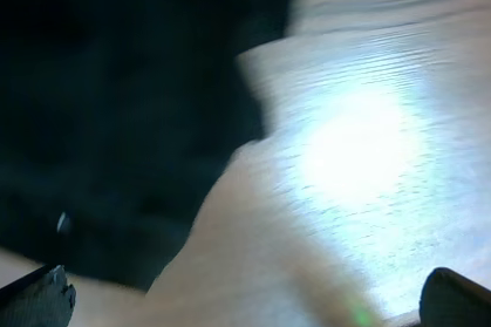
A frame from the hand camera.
Along where the gripper points, the separation between its tips and the large plain black fabric garment at column 62, row 41 is 4 in.
Getting the TCP in line with the large plain black fabric garment at column 62, row 41 takes 3 in to the left and 2 in up.
